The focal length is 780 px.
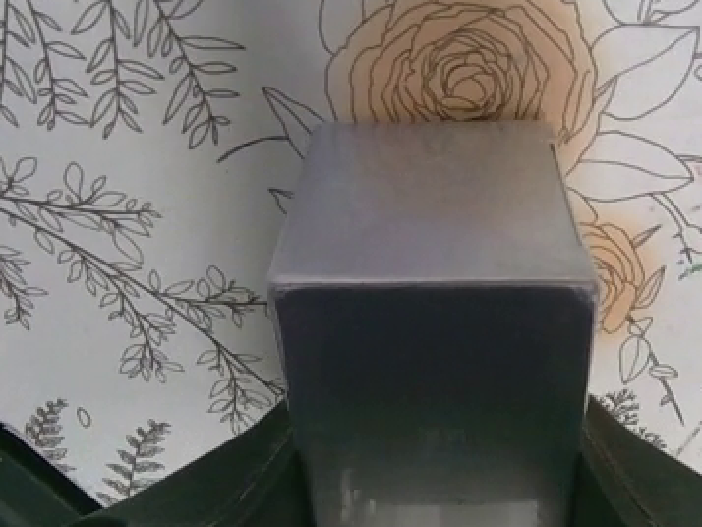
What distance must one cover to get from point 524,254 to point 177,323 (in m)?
0.079

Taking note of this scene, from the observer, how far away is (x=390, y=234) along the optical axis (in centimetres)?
9.4

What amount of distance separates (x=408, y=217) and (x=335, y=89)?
32mm

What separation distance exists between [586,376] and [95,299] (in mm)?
92

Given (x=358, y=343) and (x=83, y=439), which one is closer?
(x=358, y=343)

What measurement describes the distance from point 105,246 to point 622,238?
8.9 centimetres

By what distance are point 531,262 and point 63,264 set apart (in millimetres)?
89

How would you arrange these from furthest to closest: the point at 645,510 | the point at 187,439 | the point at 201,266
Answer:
the point at 187,439 > the point at 201,266 > the point at 645,510

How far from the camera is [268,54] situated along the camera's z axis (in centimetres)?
11.7

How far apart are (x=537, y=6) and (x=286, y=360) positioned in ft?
0.204

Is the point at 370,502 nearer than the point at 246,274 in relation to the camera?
Yes

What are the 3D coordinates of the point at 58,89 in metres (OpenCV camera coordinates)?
(-0.044, -0.026, 0.123)

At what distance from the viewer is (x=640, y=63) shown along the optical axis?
114 mm

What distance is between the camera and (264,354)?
15.0cm

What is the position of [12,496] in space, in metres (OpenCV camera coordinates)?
(-0.075, 0.053, 0.182)

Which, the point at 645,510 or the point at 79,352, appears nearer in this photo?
the point at 645,510

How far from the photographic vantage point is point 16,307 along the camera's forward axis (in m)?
0.147

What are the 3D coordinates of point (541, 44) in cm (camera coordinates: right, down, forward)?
(2.8, -3.3, 11.3)

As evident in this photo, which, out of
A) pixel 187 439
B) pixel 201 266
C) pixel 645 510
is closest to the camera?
pixel 645 510

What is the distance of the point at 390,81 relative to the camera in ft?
0.388

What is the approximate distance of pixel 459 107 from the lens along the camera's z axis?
0.120 metres

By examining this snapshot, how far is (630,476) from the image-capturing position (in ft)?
0.281

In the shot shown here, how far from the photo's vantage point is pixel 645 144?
0.121 meters
